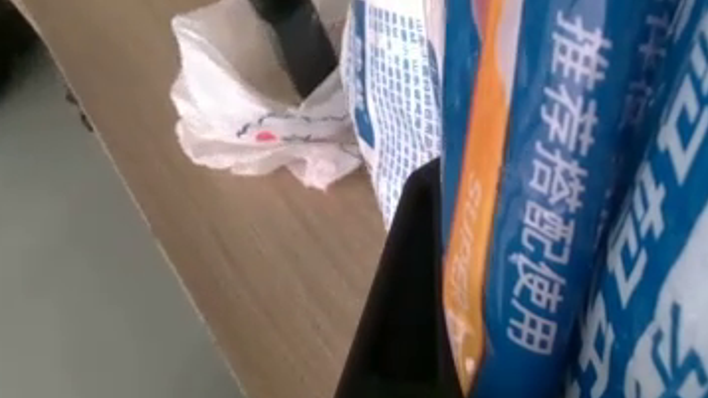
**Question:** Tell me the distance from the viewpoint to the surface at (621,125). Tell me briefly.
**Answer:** 59 mm from the camera.

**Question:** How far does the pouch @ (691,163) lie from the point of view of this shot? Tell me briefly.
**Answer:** That's 53 mm.

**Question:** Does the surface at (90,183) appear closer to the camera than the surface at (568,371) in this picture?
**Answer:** No.

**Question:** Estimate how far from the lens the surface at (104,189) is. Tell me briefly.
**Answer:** 1549 mm, roughly.

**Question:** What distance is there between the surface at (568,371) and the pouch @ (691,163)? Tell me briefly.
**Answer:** That's roughly 30 mm.

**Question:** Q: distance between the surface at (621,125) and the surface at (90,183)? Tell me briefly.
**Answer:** That's roughly 1642 mm.

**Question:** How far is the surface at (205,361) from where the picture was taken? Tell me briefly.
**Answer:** About 1212 mm from the camera.

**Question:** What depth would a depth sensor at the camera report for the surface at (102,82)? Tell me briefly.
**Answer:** Roughly 570 mm.

